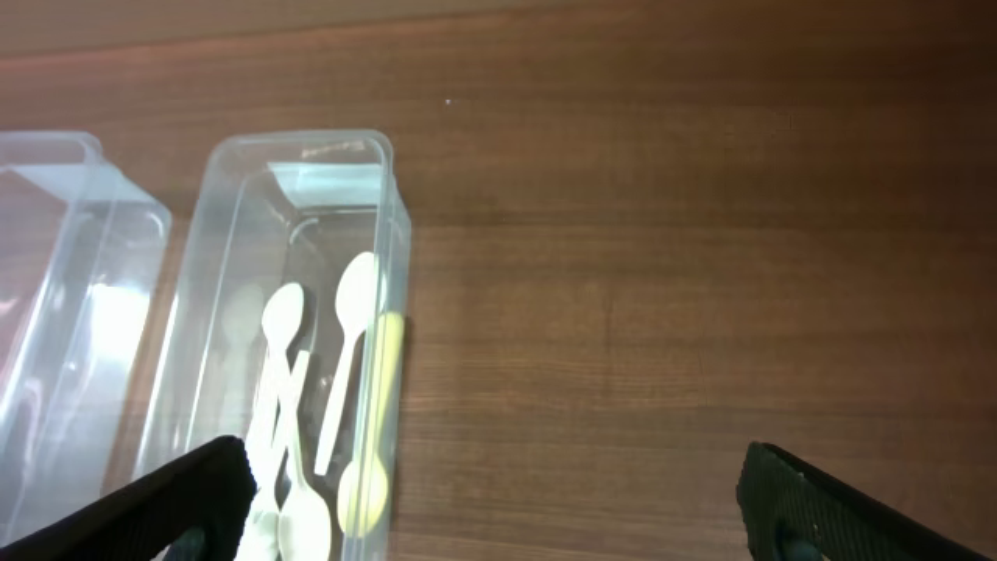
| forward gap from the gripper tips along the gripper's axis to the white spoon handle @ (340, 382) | 25 centimeters |
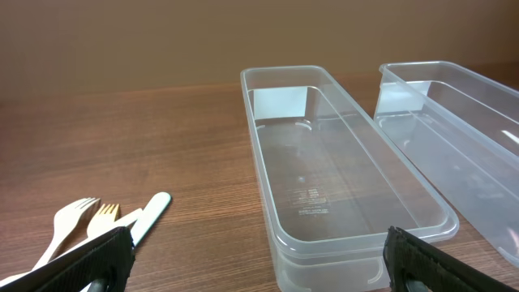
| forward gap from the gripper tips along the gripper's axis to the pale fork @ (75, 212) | 16 centimeters |
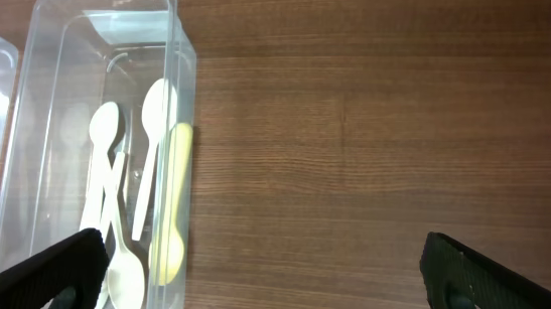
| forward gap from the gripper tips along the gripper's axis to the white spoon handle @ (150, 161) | 23 centimeters |
